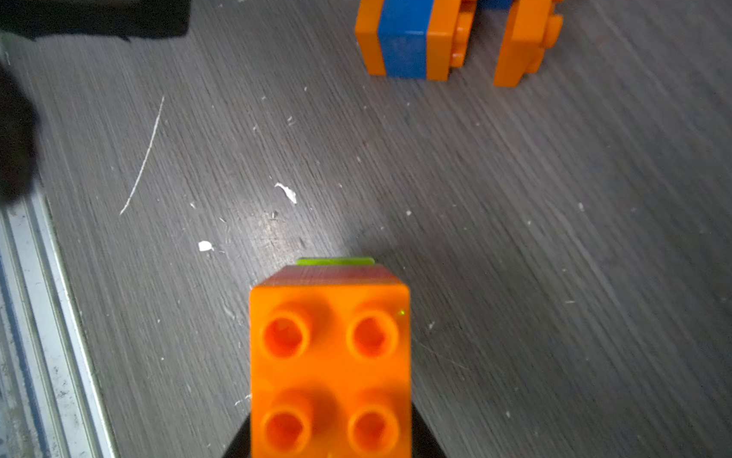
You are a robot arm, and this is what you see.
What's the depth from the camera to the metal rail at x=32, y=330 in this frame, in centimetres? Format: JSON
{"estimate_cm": 19.9}
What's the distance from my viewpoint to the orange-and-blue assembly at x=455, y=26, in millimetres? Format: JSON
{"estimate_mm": 111}
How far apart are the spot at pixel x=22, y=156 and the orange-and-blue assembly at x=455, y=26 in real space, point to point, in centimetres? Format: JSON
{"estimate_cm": 32.2}
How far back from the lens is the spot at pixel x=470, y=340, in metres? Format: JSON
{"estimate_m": 0.131}
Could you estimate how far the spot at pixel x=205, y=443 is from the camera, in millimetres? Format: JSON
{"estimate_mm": 162}
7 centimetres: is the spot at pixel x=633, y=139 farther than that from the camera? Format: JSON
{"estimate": true}
